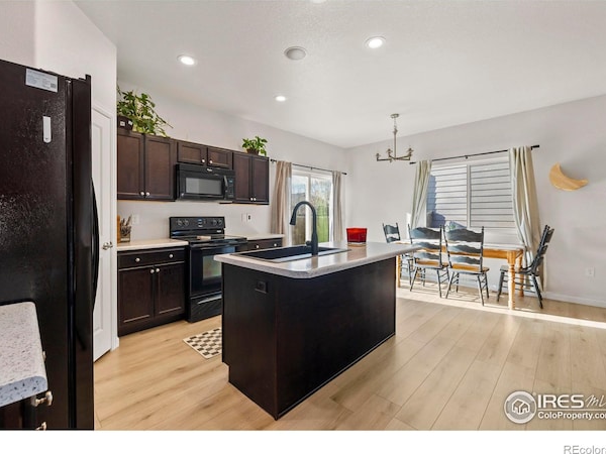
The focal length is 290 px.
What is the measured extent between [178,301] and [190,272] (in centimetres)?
33

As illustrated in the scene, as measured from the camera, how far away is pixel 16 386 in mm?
559

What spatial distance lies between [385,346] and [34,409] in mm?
2516

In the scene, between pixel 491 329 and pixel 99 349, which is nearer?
pixel 99 349

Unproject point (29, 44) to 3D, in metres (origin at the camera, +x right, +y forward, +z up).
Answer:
(-1.66, 1.78, 1.11)

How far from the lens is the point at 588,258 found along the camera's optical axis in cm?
380

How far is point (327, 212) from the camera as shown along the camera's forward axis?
6.13 m

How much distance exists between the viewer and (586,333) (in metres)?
2.90

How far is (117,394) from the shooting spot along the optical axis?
1.95 meters

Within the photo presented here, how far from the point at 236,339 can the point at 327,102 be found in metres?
3.20

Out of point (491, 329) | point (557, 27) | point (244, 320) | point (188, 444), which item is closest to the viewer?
point (188, 444)

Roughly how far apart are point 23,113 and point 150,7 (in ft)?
5.47

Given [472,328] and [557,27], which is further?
[472,328]

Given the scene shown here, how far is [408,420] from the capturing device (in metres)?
1.71

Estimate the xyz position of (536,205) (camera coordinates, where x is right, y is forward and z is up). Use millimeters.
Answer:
(3350, 4135, 311)

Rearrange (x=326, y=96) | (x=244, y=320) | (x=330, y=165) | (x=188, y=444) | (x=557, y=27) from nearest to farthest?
(x=188, y=444) → (x=244, y=320) → (x=557, y=27) → (x=326, y=96) → (x=330, y=165)

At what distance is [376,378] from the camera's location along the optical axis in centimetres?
214

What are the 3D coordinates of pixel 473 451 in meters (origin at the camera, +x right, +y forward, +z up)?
(0.46, 0.78, -0.61)

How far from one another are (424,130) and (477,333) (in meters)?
3.59

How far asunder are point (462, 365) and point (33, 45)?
3.71 m

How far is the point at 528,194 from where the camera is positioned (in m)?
4.11

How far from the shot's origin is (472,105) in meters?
3.96
